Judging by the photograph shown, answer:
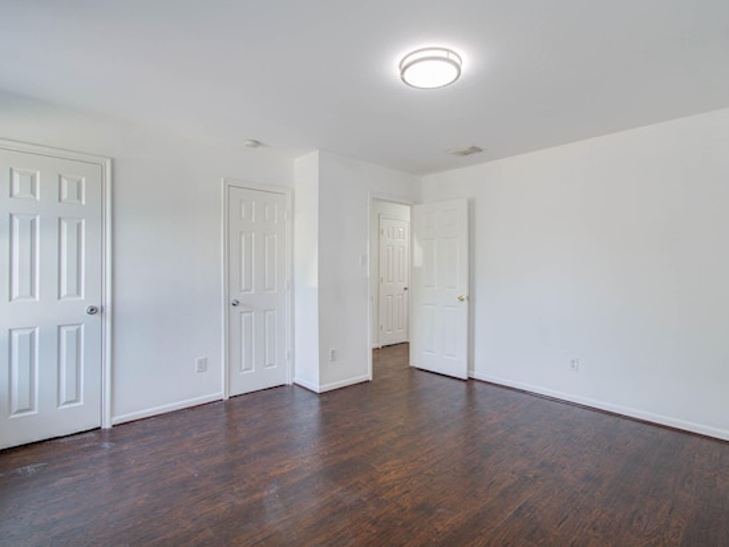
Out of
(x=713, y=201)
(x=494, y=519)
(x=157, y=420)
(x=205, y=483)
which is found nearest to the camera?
(x=494, y=519)

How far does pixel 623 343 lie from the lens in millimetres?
3319

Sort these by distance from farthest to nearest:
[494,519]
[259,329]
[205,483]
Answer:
[259,329] > [205,483] > [494,519]

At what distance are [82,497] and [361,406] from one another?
206 cm

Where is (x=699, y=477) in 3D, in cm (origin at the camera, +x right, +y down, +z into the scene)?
(209, 127, 235)

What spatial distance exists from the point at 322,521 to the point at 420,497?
566 millimetres

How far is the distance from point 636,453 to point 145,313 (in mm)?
3932

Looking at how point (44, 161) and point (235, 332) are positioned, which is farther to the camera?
point (235, 332)

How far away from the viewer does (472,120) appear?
10.2 feet

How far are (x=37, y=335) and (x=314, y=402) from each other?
219 cm

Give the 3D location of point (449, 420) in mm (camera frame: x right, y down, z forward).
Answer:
(728, 1243, 3302)

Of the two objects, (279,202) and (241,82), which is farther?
(279,202)

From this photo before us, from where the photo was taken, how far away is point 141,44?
7.05 ft

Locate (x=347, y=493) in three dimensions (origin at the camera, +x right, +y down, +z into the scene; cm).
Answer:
(-9, 126, 227)

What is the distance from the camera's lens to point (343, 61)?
2267 millimetres

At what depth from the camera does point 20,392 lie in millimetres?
2892

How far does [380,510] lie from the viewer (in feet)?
6.90

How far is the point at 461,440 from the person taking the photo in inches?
115

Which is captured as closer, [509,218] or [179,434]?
[179,434]

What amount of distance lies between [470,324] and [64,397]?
12.4 ft

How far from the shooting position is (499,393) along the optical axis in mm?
3945

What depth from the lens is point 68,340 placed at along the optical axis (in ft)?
10.1

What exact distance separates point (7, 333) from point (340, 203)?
2.85 metres
